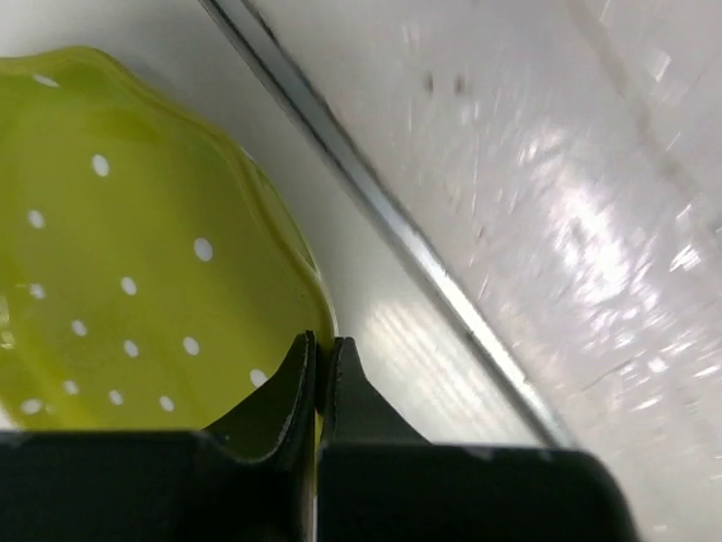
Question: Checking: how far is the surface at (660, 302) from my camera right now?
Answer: The surface at (660, 302) sits about 196 millimetres away.

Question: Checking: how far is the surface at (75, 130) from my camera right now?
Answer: The surface at (75, 130) sits about 178 millimetres away.

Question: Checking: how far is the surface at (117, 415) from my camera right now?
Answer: The surface at (117, 415) sits about 207 millimetres away.

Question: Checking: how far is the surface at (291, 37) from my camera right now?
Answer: The surface at (291, 37) sits about 186 millimetres away.

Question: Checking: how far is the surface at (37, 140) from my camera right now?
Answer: The surface at (37, 140) sits about 183 millimetres away.

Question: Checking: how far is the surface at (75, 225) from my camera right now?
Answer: The surface at (75, 225) sits about 192 millimetres away.

